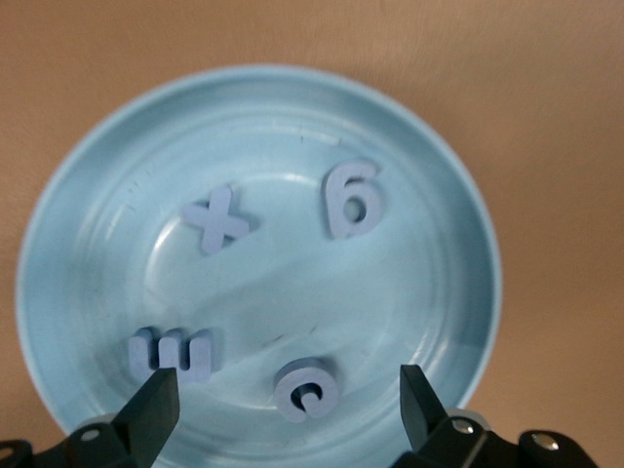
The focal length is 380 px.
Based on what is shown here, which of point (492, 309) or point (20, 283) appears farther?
point (492, 309)

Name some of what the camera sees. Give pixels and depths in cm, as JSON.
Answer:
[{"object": "blue plate", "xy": [68, 210], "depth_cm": 14.6}]

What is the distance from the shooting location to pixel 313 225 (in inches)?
6.79

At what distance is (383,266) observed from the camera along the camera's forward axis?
0.179 m

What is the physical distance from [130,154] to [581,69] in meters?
0.208

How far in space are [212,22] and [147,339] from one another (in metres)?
0.141

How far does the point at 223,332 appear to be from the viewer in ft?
0.586

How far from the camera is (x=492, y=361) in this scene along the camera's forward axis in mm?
207

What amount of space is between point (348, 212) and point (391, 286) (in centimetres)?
4.3

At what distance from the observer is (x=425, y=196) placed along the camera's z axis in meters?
0.169

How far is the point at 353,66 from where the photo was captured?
0.545ft

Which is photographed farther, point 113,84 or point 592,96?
point 592,96

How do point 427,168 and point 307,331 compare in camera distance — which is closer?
point 427,168

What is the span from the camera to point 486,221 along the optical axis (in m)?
0.158

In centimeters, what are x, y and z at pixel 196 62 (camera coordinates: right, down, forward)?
(-5.0, -7.3, 15.9)

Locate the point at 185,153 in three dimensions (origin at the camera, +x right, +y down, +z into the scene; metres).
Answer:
(-0.054, -0.034, 0.158)

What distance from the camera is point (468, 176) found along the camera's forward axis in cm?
15.3

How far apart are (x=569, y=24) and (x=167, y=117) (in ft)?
0.605
